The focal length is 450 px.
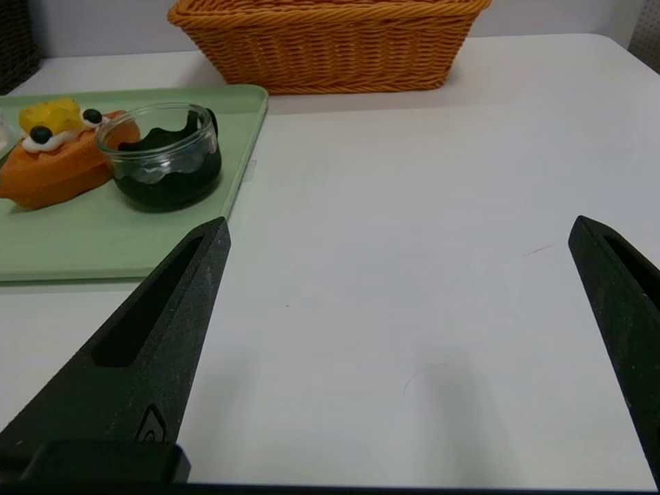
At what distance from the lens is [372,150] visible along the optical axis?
0.367m

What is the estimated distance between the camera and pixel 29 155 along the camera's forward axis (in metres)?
0.325

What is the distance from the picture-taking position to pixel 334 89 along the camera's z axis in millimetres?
454

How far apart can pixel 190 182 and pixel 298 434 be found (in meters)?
0.188

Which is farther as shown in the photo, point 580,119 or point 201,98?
point 201,98

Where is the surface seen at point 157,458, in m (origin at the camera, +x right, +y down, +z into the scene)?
(-0.022, 0.027, 0.057)

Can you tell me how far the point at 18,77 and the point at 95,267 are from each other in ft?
1.318

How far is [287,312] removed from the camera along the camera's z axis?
245 millimetres

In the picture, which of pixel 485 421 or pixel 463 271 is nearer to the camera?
pixel 485 421

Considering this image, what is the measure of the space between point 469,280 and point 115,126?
10.35 inches

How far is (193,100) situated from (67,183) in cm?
17.4

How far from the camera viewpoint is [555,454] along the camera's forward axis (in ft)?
0.571

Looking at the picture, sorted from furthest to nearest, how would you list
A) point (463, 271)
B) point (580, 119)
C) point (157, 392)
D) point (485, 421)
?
point (580, 119) → point (463, 271) → point (485, 421) → point (157, 392)

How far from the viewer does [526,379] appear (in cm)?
20.0

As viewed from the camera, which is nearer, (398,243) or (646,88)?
(398,243)

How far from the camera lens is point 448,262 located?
0.860ft

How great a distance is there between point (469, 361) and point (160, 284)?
162mm

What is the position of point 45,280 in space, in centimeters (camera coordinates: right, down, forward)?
(-17.2, 2.0, 28.1)

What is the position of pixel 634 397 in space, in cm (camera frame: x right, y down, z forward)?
(6.1, 3.0, 8.4)

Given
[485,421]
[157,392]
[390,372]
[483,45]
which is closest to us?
[157,392]

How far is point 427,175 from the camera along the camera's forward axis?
1.091ft

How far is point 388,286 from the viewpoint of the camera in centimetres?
25.2

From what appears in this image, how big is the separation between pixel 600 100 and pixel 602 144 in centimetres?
8.6
